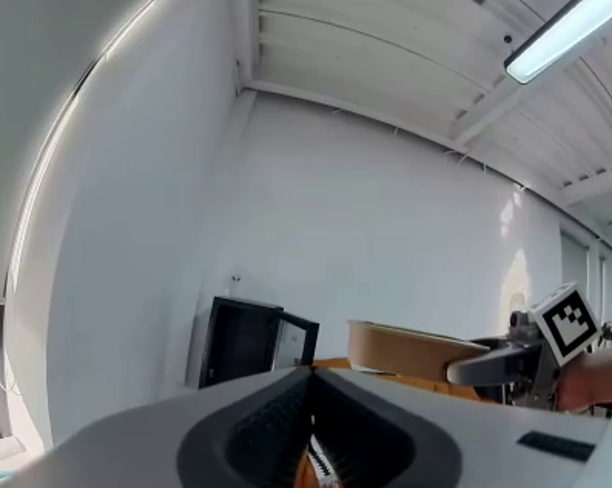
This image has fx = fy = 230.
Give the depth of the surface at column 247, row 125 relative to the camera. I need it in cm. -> 177.9
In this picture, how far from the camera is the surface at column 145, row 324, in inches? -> 40.7
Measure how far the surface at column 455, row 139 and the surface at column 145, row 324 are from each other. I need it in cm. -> 273.3
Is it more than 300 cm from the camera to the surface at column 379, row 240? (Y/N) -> N
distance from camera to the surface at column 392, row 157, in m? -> 1.925
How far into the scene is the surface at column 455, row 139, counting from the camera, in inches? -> 72.5
